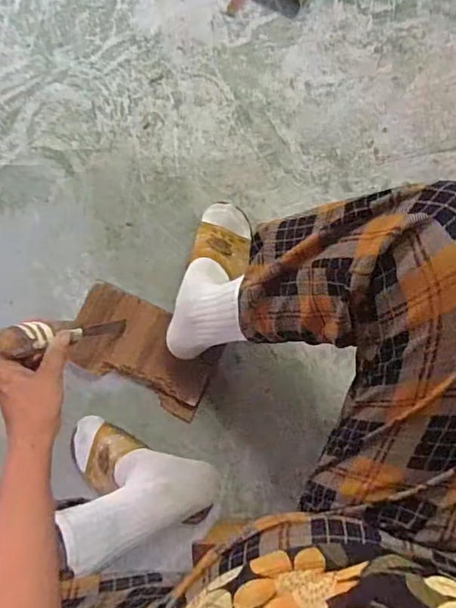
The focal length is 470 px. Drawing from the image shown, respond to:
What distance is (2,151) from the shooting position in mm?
774

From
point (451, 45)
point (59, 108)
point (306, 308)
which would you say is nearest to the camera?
point (306, 308)

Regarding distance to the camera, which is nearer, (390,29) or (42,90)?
(390,29)

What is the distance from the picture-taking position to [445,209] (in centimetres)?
29.7

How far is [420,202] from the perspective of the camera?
1.042 feet

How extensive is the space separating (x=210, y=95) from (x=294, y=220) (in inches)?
14.42

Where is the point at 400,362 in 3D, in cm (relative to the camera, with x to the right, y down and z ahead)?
(12.7, 4.2, 34.2)

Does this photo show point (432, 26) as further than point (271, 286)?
Yes

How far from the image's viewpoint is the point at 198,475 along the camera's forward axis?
64.5cm

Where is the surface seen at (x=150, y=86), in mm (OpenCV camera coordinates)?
(-121, -342, 733)

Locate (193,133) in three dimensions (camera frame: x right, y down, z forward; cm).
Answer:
(-5.2, -26.5, 72.2)

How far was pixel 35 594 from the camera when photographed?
375 millimetres

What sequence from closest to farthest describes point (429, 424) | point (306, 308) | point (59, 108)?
point (429, 424)
point (306, 308)
point (59, 108)

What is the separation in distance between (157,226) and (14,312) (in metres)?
0.254

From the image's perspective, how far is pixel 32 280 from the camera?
760 millimetres

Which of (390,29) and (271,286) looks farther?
(390,29)

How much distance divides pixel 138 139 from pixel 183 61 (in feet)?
0.462

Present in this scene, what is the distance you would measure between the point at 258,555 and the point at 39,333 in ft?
0.983

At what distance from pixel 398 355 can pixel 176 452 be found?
0.444m

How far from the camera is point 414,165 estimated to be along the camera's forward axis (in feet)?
2.149

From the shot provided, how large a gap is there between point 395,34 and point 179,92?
34.1 centimetres

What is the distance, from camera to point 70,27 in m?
0.759

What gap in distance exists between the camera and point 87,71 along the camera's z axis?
2.471ft
